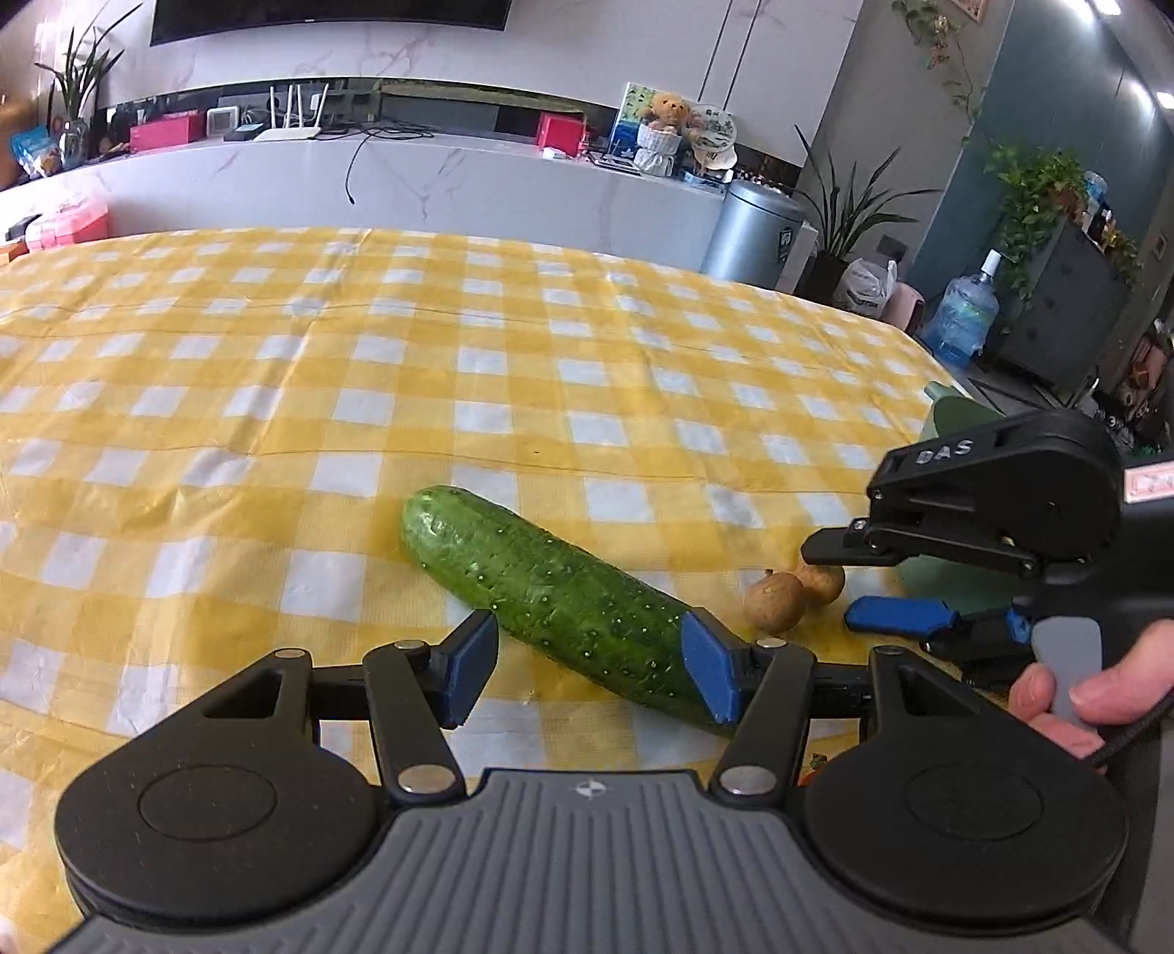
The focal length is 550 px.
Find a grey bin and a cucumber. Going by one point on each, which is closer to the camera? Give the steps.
Grey bin: pixel (760, 223), depth: about 138.3 cm
Cucumber: pixel (593, 617), depth: about 16.6 cm
Depths: 16.6 < 138.3
Closer to the camera: cucumber
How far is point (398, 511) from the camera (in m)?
0.21
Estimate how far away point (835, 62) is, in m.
1.39
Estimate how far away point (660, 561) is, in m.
0.23
